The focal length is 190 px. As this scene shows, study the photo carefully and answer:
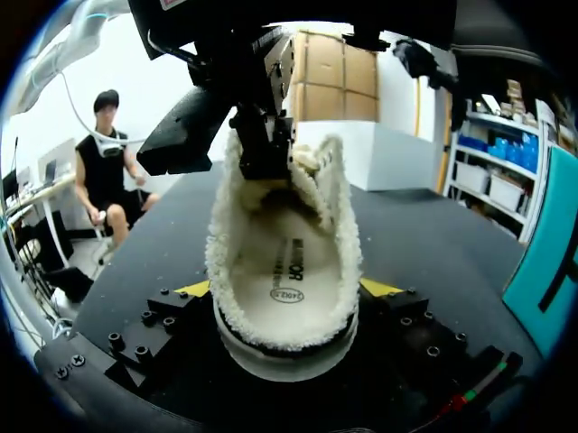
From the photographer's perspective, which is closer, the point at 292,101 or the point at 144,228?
the point at 144,228

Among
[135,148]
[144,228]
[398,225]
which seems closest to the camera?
[144,228]

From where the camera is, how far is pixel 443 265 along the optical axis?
146 mm

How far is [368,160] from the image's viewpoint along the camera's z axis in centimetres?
34.9

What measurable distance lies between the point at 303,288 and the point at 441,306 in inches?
4.56

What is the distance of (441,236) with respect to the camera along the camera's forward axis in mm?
202

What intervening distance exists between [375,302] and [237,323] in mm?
65

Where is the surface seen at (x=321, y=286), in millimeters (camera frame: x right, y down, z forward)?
(17, 38, 94)

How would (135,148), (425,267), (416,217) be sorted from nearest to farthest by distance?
1. (425,267)
2. (416,217)
3. (135,148)

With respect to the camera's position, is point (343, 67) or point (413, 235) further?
point (343, 67)

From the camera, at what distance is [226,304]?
0.200 feet

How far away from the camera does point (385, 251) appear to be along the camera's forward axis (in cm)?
17.6

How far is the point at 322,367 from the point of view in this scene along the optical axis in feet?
0.199

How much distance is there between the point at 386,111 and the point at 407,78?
0.633 m

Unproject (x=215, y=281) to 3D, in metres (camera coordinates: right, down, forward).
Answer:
(-0.029, 0.027, 0.068)

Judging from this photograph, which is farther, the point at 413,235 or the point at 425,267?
the point at 413,235

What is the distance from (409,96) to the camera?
1523 millimetres

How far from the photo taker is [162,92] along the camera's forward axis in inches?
41.20

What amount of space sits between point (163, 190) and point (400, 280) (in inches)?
69.88

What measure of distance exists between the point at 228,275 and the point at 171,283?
8.5 centimetres

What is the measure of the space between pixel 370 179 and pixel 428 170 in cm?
25.2

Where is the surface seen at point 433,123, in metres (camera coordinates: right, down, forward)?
(1.533, -0.964, 1.438)

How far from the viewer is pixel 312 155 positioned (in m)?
0.181
